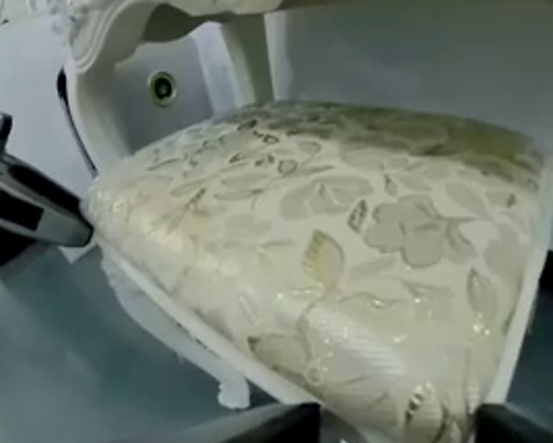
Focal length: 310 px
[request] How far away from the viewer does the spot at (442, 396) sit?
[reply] 0.065 m
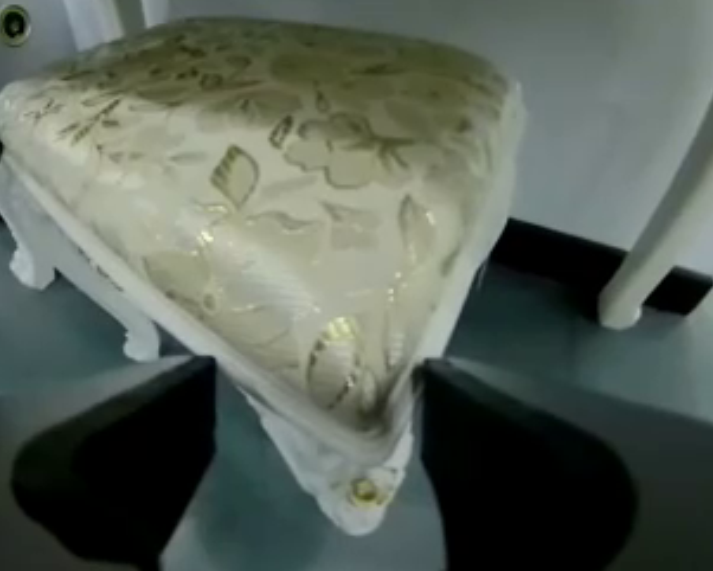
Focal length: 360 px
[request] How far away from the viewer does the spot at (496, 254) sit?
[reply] 0.616 m
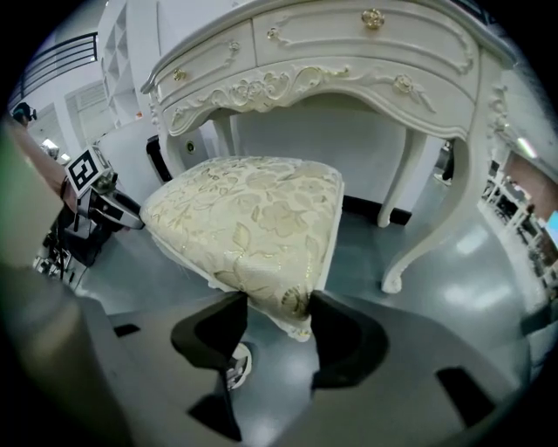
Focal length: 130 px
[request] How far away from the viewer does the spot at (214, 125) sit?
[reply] 0.561 m
